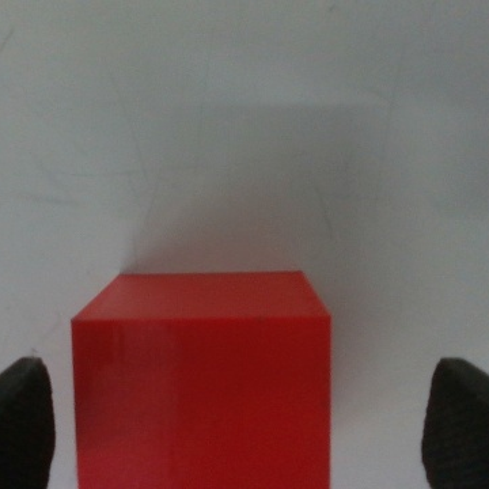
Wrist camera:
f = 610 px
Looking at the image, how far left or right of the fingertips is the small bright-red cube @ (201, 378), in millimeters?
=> Left 7 millimeters.
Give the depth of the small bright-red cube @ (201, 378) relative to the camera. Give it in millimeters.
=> 116 millimeters.
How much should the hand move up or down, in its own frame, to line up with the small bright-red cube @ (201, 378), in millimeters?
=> Up 7 millimeters.
